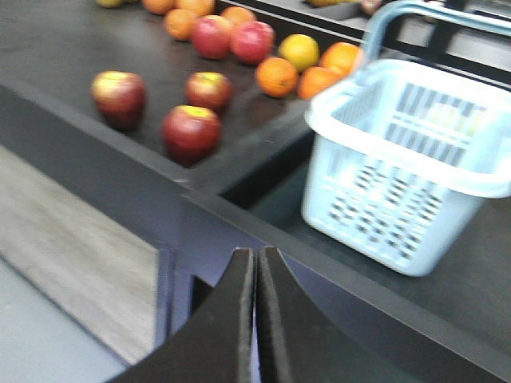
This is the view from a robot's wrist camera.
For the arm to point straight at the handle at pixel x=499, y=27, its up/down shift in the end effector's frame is 71 mm up.
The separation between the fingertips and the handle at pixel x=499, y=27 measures 400 mm.
